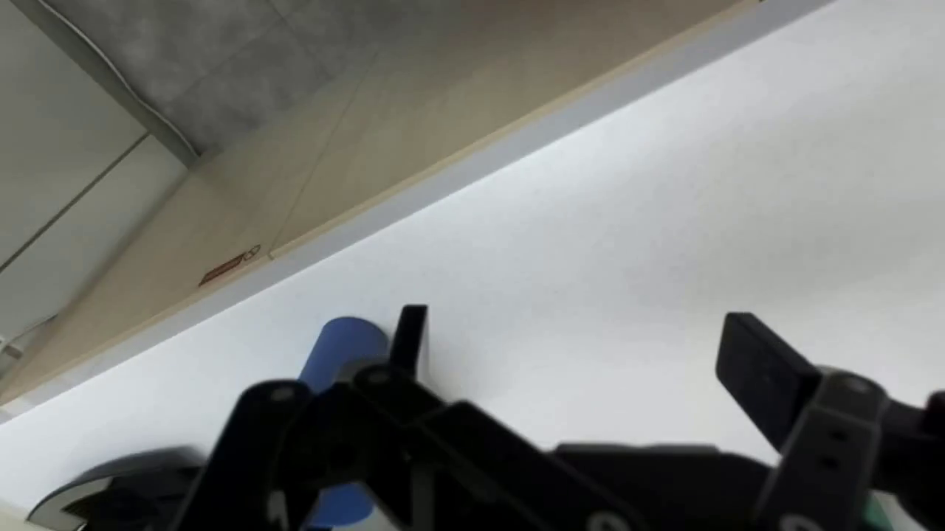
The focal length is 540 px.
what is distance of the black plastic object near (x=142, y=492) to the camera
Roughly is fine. ~62 centimetres.
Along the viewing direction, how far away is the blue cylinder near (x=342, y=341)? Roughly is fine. ~45 centimetres.
